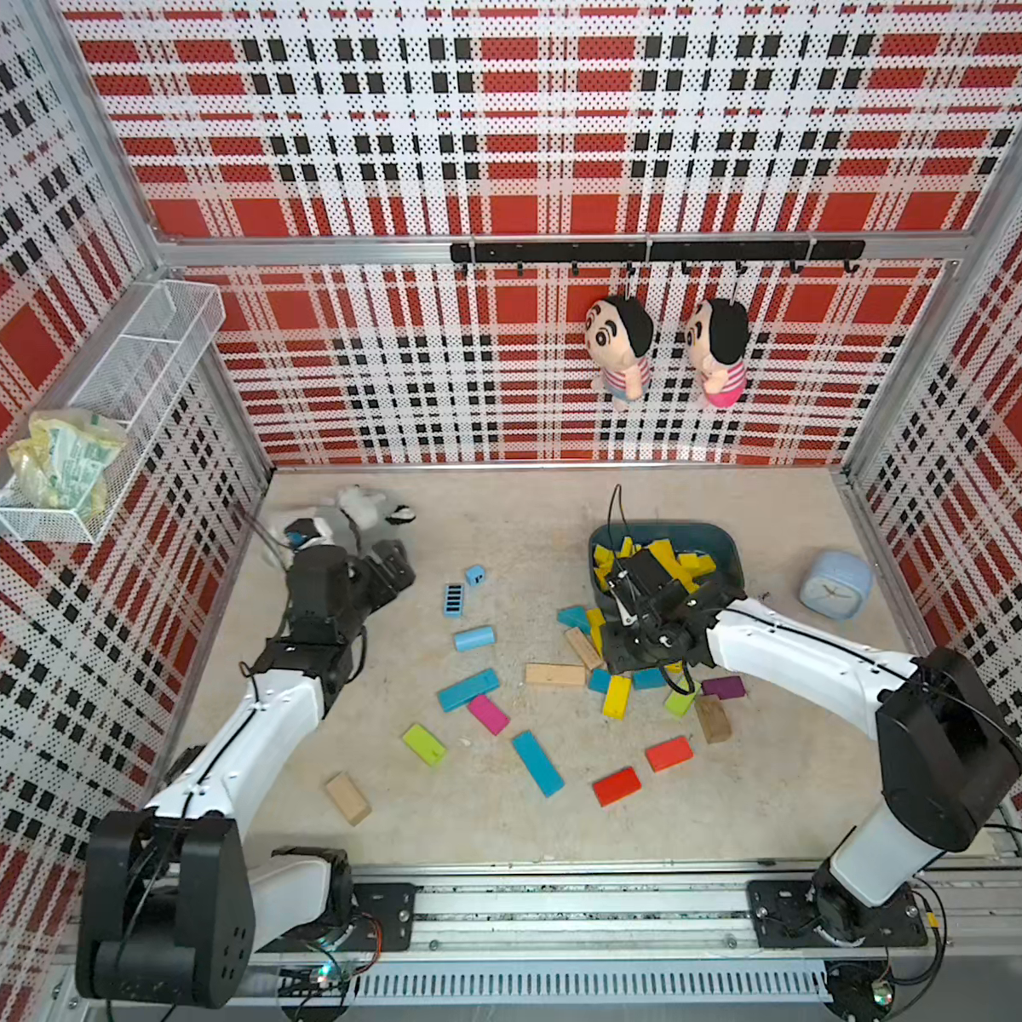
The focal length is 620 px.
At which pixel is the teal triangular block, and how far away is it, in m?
(576, 616), 0.996 m
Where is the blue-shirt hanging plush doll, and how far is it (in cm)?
(618, 330), 92.6 cm
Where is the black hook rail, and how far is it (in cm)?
(462, 254), 89.7 cm
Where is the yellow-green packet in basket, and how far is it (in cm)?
(64, 457), 63.7 cm
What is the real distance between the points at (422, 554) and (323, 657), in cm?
49.4
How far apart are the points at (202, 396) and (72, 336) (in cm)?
30.7
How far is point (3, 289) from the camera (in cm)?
67.1
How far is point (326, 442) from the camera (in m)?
1.242
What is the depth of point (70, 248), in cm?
76.8
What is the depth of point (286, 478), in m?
1.241
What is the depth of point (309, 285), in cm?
97.6
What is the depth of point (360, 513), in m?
1.055
